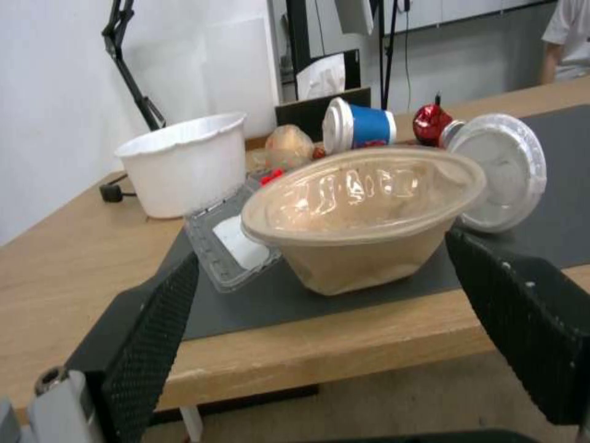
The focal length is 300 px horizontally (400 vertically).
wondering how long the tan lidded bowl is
Somewhere around 17.7 cm.
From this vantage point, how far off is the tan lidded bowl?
Somewhere near 32.6 cm.
